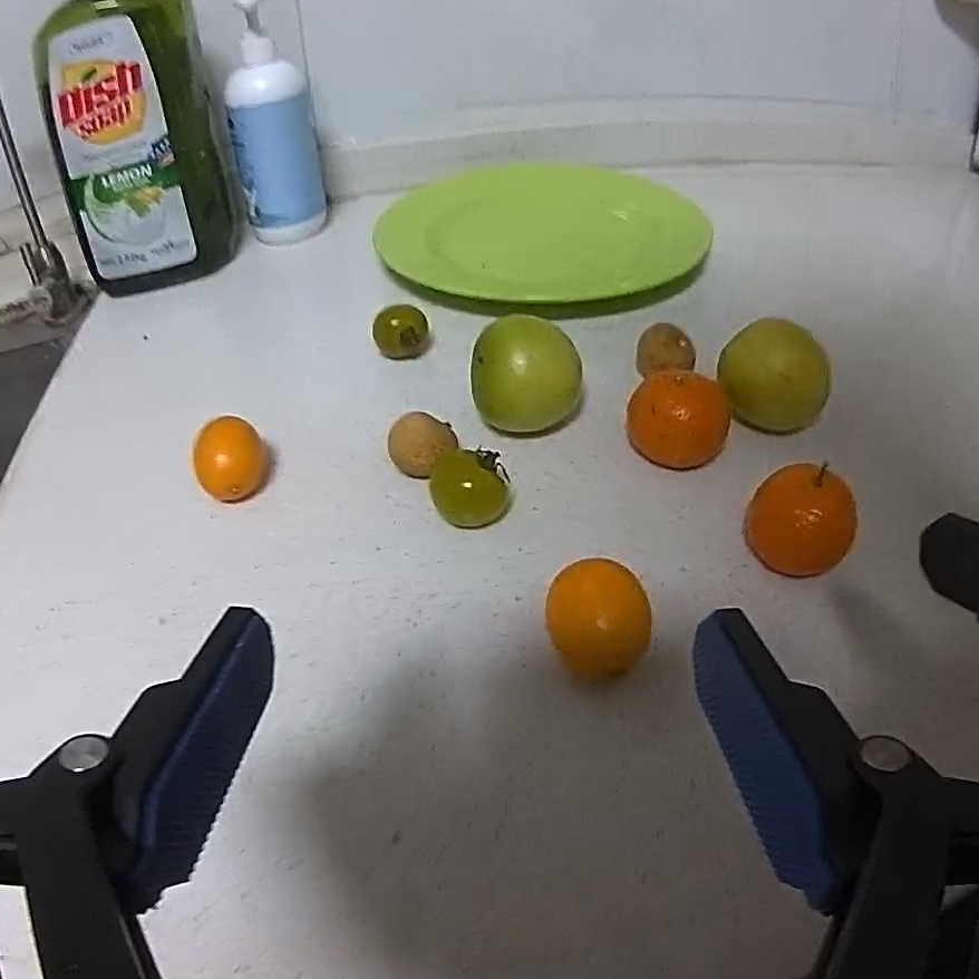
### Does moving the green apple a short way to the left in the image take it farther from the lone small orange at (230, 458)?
no

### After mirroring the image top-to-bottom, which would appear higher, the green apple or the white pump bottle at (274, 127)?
the green apple

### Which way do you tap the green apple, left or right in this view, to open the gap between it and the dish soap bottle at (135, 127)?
right

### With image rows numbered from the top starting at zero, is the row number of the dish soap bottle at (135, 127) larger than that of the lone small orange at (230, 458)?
no

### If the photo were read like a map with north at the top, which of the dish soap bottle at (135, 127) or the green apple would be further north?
the dish soap bottle

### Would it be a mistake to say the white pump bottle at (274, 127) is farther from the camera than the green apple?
no

